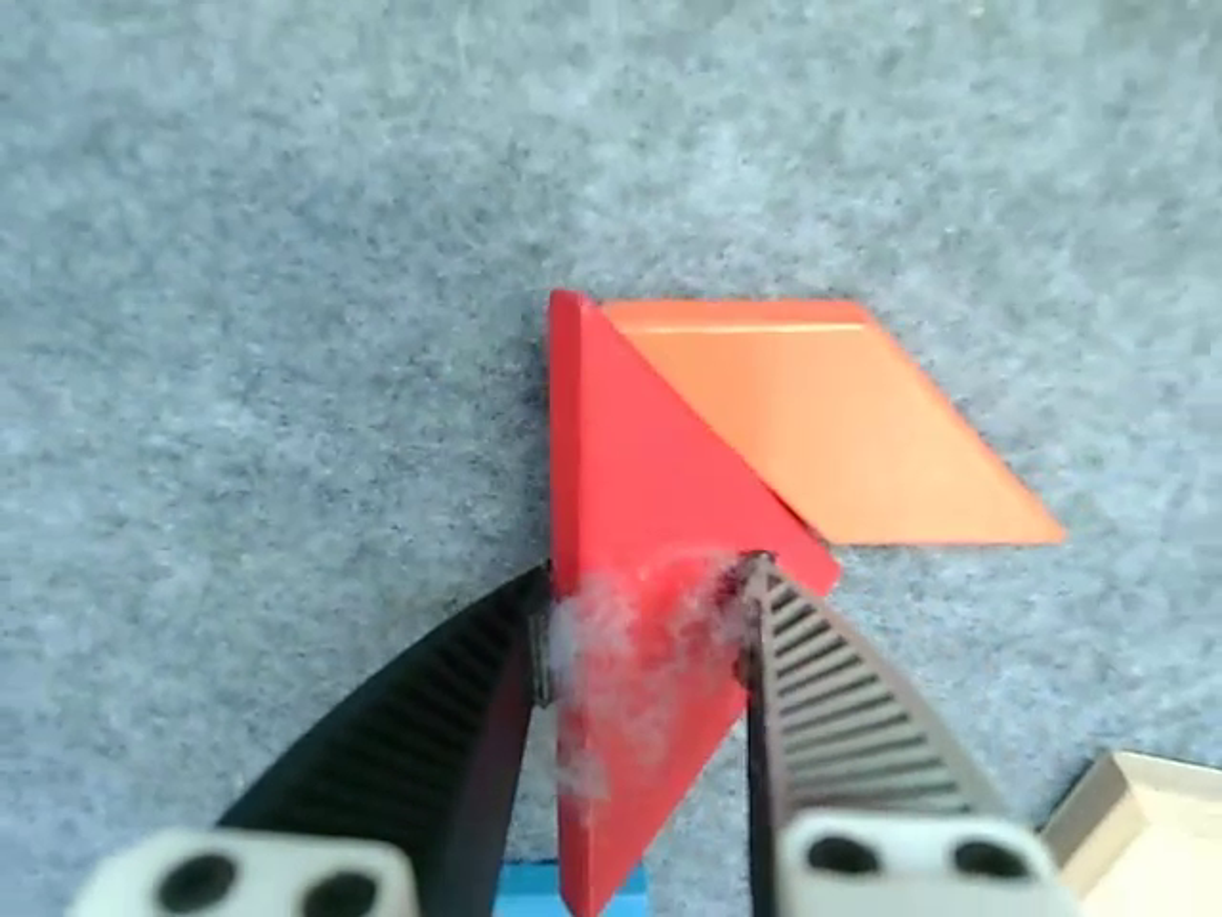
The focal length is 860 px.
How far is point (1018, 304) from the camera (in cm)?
9.8
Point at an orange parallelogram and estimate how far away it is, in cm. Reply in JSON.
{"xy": [816, 396], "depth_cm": 10.3}
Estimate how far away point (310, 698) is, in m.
0.141
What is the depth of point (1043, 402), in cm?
10.6
